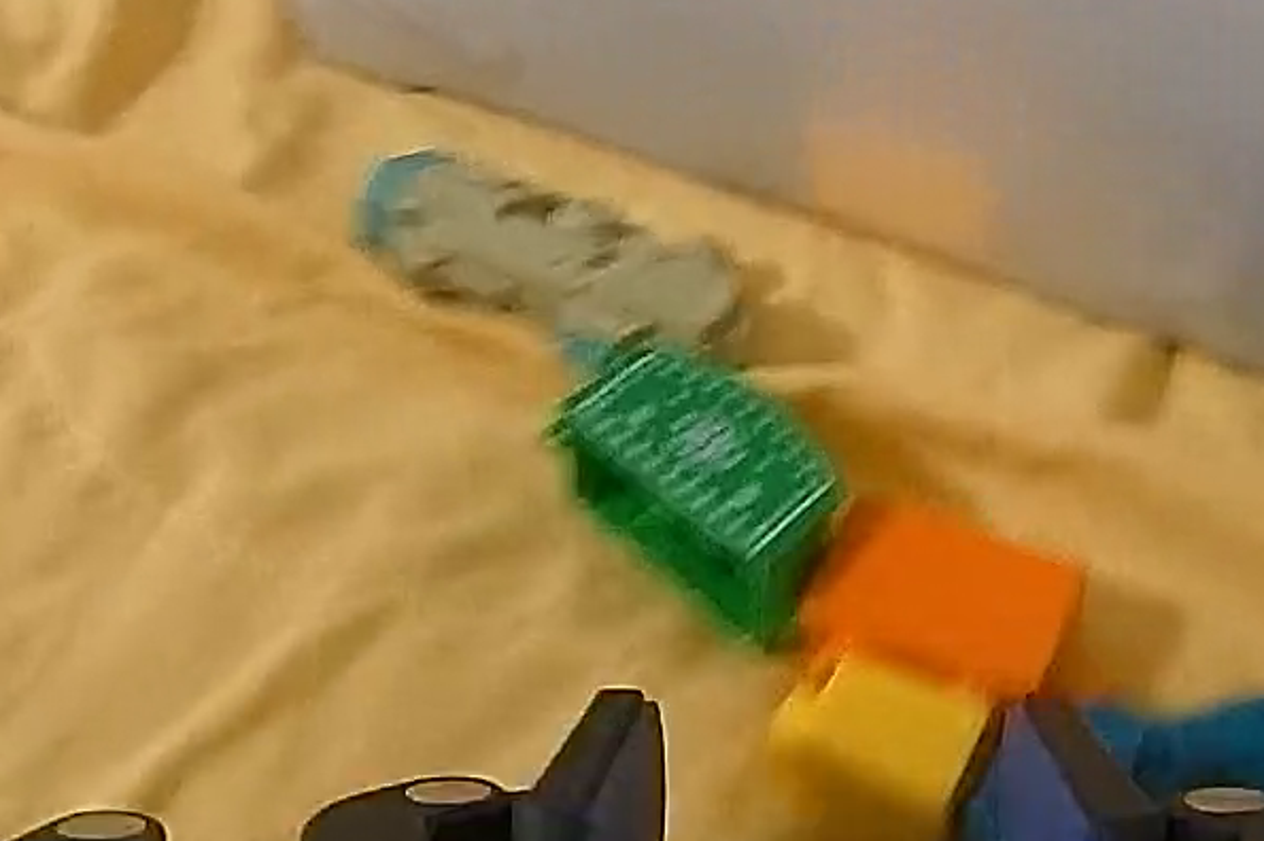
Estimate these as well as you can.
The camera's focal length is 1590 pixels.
- What is the real-world size of the green block at (697,470) at its longest?
- about 3.7 centimetres
- From this photo, how wide is the orange block at (910,585)?
- about 3.1 centimetres
- Quick one: depth of the green block at (697,470)?
- about 19.2 centimetres
